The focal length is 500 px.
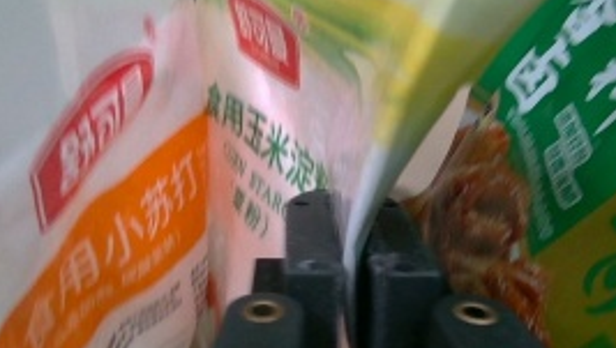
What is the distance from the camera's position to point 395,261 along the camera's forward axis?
79 millimetres

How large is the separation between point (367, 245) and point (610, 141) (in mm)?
98

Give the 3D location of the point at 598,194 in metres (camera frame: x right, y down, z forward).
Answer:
(0.081, 0.006, 0.142)

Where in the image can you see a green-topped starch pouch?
[310,65]

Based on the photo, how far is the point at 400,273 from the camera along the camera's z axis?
0.075 meters

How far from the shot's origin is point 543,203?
160 mm

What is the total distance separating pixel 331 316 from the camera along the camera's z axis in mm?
77

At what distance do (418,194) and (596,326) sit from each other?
0.488 ft

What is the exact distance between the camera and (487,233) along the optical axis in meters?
0.182

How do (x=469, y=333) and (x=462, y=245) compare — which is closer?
(x=469, y=333)

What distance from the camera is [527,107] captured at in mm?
186

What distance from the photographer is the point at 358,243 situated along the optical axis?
0.087 meters

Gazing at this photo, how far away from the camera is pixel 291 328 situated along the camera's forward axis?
66 millimetres

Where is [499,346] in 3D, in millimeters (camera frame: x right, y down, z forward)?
(24, 22, 63)

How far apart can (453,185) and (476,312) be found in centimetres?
15.2

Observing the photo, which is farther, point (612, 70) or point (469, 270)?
point (469, 270)

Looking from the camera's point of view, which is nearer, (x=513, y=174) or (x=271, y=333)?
(x=271, y=333)

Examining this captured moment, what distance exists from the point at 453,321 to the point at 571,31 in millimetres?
147
